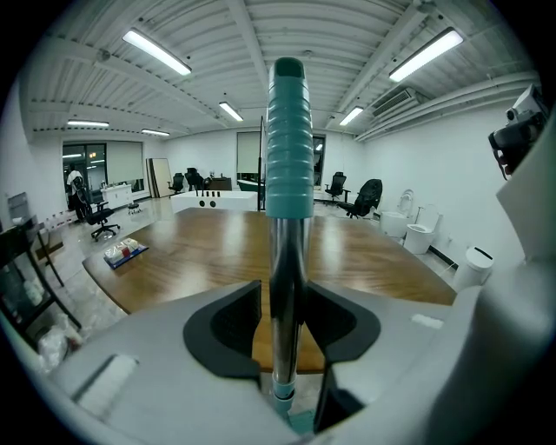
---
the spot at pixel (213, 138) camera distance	4.2 metres
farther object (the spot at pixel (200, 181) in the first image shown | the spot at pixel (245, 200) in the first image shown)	The spot at pixel (200, 181) in the first image shown
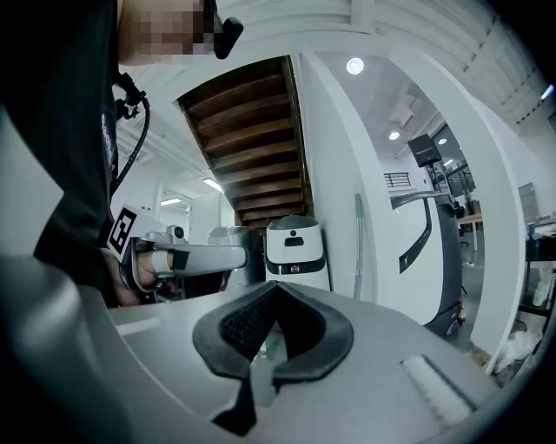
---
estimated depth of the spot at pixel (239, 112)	1.2 metres
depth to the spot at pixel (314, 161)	1.5 metres
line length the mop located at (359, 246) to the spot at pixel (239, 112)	1.6 metres
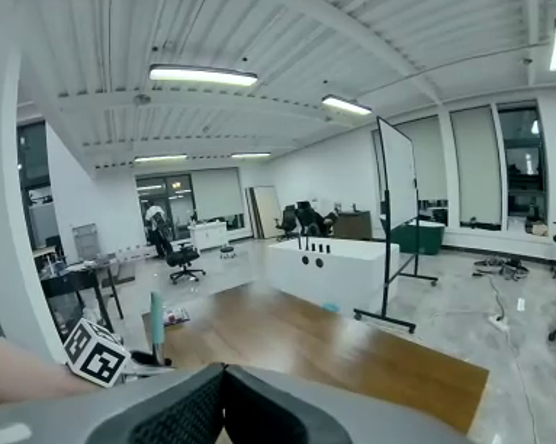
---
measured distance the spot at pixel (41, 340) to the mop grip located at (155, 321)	1.2 metres
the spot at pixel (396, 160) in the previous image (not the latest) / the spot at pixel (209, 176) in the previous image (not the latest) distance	7.9 metres
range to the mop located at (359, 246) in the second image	0.5 metres
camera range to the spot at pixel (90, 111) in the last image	2.0 metres
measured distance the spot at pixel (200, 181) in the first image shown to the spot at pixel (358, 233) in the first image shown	3.9 metres
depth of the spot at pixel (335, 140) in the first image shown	4.0 metres
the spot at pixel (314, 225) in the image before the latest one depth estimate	1.2 metres
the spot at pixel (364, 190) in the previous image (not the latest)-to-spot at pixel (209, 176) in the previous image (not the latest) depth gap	2.1 metres
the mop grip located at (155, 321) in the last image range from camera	0.3 metres
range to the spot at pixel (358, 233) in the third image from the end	0.5 metres
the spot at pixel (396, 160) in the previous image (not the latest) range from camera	4.9 metres
